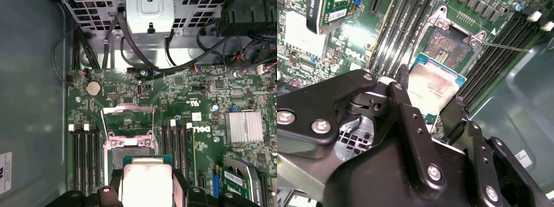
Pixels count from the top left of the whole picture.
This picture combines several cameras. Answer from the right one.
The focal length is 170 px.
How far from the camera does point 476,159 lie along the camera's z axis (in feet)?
0.267

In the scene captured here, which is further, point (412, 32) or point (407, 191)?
point (412, 32)

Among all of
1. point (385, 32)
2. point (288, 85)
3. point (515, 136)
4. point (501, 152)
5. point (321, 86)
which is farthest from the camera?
point (288, 85)

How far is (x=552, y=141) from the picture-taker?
0.482 ft

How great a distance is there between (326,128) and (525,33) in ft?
0.750

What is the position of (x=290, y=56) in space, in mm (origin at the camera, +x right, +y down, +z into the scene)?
(-165, -62, 226)

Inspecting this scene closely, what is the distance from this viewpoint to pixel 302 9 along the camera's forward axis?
193 millimetres

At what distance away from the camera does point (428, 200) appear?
0.193 ft

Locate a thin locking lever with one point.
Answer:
(504,46)

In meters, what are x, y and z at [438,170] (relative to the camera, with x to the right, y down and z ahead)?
(0.009, 0.025, 0.064)

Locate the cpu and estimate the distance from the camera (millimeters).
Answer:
(438, 80), 138 millimeters

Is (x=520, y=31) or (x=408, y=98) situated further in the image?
(x=520, y=31)

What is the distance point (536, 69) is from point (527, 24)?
52 millimetres

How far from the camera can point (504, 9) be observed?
0.609 feet

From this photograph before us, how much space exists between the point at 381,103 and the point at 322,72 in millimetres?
178

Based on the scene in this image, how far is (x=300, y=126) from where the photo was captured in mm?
58

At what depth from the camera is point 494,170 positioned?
81 millimetres

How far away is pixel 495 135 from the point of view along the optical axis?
0.209 metres

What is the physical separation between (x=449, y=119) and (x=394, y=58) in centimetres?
11.9
